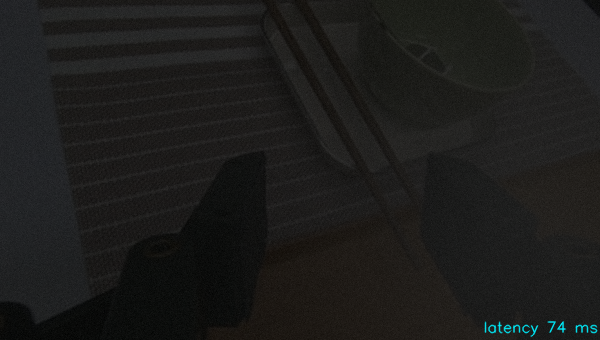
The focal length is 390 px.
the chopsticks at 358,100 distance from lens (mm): 253
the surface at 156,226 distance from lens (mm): 201
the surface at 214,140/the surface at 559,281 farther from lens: surface at 214,140
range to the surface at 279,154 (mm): 244
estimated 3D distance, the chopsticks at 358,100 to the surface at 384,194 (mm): 63
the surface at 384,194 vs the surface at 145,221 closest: surface at 145,221
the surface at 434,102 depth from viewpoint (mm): 235
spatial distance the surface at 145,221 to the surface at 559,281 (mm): 184
